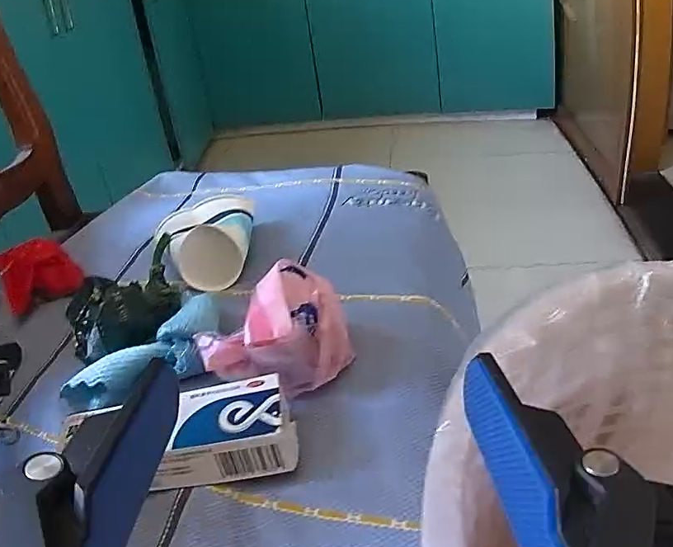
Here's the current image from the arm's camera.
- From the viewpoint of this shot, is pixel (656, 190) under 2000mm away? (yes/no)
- yes
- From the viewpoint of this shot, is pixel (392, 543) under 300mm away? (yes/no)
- yes
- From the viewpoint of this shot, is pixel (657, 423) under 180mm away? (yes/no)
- no
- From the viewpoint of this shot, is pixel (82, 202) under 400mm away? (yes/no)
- no
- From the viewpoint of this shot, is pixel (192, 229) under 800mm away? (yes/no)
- yes
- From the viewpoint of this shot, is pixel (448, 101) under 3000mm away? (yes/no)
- yes
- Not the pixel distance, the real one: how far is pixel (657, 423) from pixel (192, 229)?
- 345mm
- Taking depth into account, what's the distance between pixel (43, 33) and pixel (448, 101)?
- 1295mm
